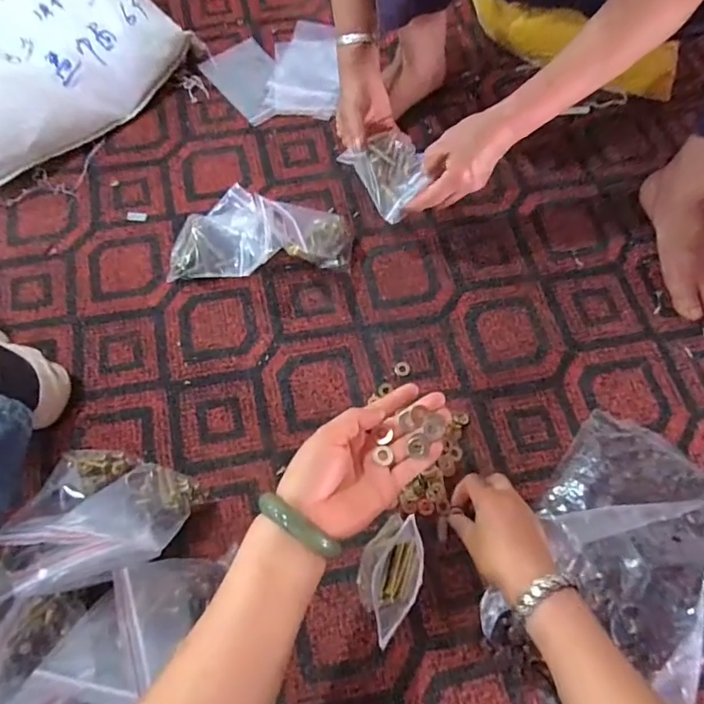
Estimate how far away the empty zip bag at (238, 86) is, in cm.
72.8
